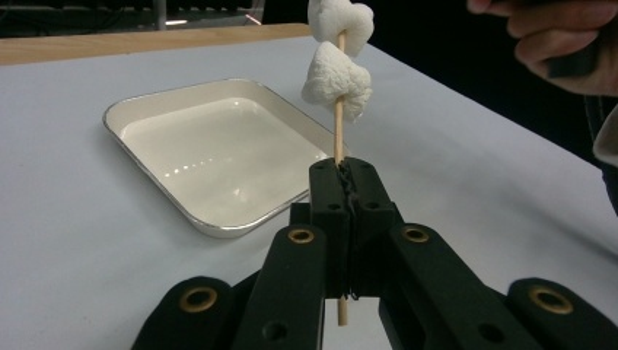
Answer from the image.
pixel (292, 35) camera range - 0.537 metres
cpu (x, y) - not in the image
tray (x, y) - (147, 118)
